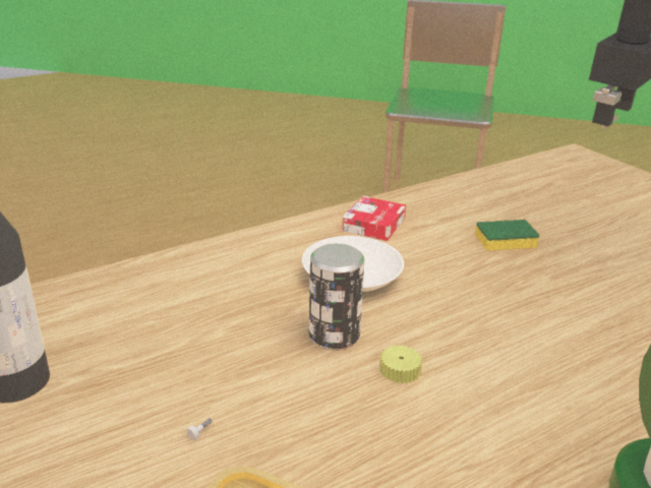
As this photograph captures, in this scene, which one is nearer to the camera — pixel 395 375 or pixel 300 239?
pixel 395 375

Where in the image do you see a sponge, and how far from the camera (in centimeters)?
(507, 235), 107.6 centimeters

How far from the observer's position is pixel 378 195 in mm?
1253

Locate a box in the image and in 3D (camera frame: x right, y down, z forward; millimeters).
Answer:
[373, 218], at (79, -43, 1112)

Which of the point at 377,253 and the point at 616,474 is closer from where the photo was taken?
the point at 616,474

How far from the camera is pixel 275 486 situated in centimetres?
65.1

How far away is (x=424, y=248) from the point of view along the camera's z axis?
1083 millimetres

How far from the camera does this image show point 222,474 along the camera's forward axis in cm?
65.6

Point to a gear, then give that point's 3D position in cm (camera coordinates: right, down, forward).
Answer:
(400, 364), at (8.8, 14.2, 79.9)

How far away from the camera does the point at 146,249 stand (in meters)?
2.702

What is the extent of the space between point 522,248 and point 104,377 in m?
0.666

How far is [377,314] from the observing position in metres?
0.920

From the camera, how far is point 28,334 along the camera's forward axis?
2.404 ft

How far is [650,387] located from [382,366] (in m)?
0.296

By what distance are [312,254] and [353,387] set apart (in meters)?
0.164

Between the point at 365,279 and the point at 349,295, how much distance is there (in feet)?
0.608

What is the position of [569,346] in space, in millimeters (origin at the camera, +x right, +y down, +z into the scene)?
(311, 130, 870)

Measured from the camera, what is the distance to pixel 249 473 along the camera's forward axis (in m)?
0.658

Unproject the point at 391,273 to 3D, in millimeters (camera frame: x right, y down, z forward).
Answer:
(96, 44, 987)

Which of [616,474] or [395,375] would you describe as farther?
[395,375]
